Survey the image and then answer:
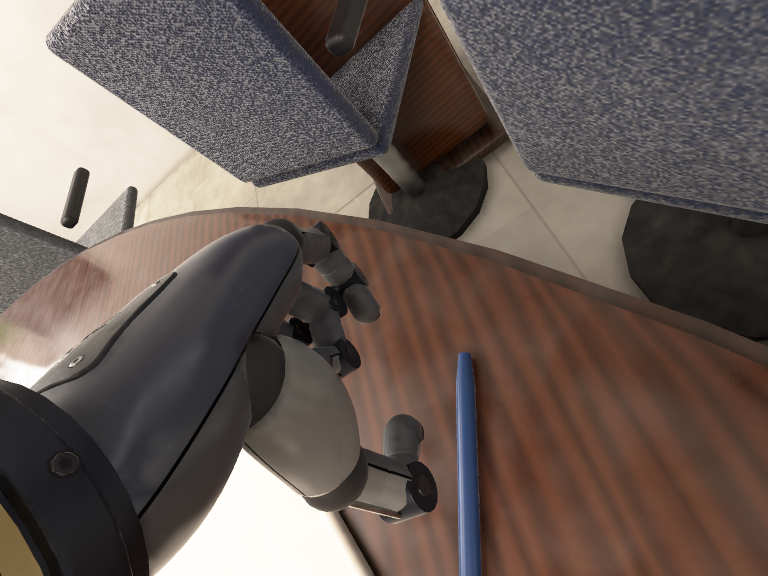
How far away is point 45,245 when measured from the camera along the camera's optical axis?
1229 mm

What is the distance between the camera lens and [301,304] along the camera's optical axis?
0.17 m

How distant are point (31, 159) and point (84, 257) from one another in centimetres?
241.0

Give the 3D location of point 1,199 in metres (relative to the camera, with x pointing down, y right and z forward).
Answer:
(-0.575, -2.487, 2.640)

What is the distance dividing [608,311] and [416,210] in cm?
109.2

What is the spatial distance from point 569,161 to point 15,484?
1.793ft

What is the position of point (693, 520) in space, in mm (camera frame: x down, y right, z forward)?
(104, 138, 182)

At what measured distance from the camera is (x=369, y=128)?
77.0cm

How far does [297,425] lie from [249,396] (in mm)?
15

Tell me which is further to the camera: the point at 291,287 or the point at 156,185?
the point at 156,185

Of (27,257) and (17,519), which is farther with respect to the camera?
(27,257)

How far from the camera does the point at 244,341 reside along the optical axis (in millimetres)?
93

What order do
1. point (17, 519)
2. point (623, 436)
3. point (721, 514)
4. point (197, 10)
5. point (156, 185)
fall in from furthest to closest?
1. point (156, 185)
2. point (197, 10)
3. point (623, 436)
4. point (721, 514)
5. point (17, 519)

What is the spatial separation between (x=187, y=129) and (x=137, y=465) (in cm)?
95.5

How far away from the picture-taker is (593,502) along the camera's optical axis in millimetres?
204

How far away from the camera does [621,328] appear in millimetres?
228

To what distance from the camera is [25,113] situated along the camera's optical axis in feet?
7.54

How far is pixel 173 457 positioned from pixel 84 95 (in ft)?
9.87

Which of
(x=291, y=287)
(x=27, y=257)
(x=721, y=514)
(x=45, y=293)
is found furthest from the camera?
(x=27, y=257)

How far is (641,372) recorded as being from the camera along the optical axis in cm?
21.3

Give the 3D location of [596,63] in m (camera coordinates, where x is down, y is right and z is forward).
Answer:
(-0.188, 0.178, 0.339)

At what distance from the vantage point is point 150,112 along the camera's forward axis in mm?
832

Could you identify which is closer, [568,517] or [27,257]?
[568,517]
